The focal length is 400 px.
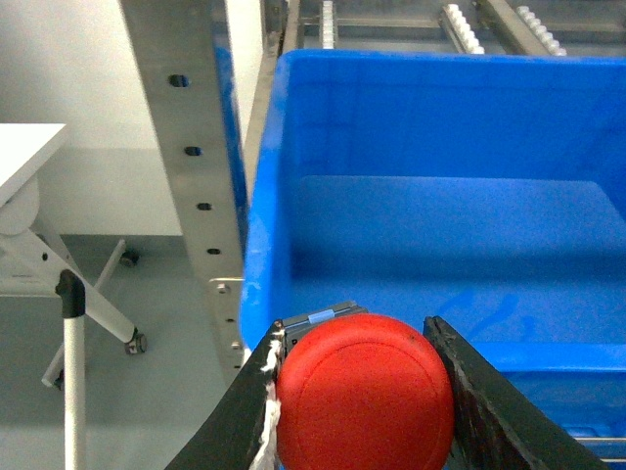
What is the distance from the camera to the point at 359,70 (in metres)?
0.396

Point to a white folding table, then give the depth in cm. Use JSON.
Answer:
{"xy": [25, 158], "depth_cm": 67.0}

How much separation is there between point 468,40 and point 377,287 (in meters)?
0.652

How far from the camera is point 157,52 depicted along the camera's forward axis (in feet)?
0.768

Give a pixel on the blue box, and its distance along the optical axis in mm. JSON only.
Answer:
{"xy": [439, 226], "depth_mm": 466}

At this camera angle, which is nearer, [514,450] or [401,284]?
[514,450]

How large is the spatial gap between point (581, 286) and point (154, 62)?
454 mm

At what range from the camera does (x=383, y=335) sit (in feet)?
0.255

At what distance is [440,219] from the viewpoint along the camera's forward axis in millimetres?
472

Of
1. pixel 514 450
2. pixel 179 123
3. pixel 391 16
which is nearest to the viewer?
pixel 514 450

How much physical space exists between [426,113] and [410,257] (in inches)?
6.29

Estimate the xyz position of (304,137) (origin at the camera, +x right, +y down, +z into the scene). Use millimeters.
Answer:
(-20, -126, 454)

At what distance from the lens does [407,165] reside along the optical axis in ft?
1.619

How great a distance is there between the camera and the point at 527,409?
0.067 meters

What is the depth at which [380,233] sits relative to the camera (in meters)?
0.456

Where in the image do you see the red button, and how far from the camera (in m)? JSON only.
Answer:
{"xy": [363, 401], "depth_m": 0.075}

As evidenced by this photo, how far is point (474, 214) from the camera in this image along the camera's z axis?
478mm

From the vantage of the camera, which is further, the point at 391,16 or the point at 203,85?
the point at 391,16

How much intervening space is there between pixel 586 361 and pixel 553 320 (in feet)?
0.788

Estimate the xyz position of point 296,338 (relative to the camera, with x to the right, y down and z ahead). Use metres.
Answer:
(-0.006, 0.021, 0.091)
